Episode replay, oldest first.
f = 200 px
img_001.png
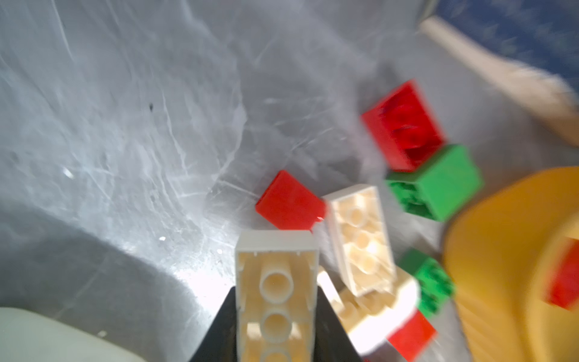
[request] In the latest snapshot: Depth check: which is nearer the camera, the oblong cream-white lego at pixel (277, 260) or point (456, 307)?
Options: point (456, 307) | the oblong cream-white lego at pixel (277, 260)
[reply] the oblong cream-white lego at pixel (277, 260)
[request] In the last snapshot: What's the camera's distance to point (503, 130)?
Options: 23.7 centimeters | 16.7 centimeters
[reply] 16.7 centimeters
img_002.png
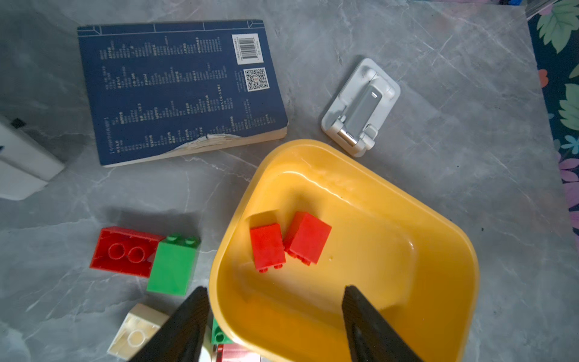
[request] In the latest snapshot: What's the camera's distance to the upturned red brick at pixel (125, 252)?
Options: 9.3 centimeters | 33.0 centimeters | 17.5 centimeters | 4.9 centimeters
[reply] 17.5 centimeters
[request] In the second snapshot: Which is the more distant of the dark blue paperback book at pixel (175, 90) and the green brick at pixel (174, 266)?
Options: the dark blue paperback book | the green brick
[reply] the dark blue paperback book
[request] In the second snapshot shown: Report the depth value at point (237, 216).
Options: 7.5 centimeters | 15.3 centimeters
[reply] 15.3 centimeters
